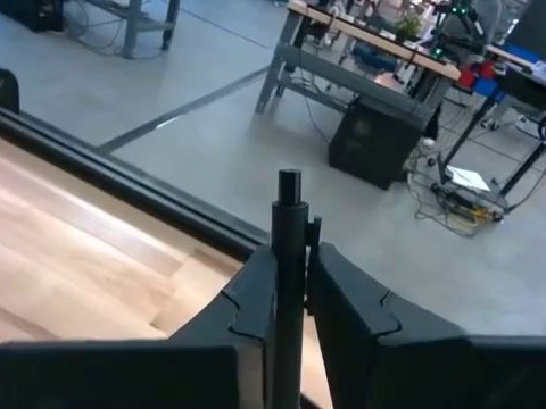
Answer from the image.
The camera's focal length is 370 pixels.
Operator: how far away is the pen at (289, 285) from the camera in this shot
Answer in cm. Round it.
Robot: 10 cm.
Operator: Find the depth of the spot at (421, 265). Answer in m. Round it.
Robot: 2.28 m.
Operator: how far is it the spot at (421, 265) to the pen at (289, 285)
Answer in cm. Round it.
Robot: 238 cm.
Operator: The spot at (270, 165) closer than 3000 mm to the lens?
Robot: Yep.
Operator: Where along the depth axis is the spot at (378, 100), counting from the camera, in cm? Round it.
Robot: 271 cm.
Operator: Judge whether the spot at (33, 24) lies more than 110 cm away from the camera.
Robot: Yep.
